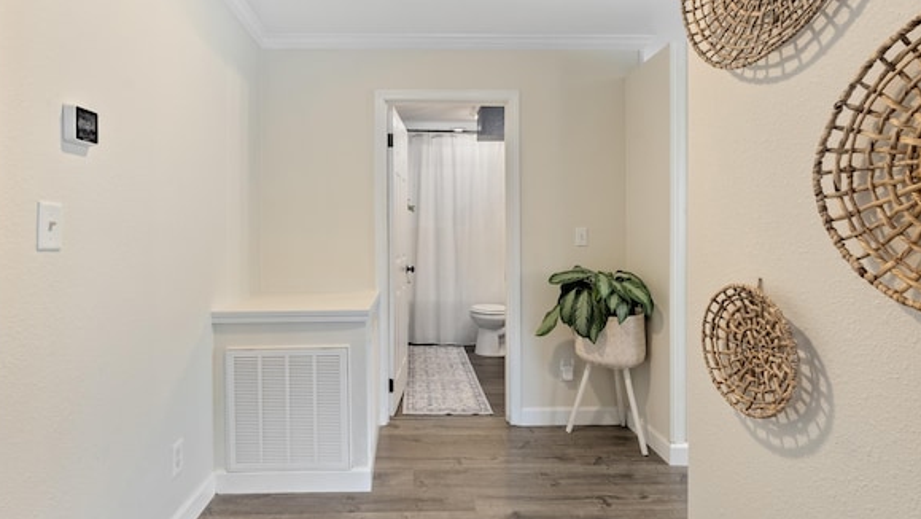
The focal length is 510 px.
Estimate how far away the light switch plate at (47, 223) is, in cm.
126.0
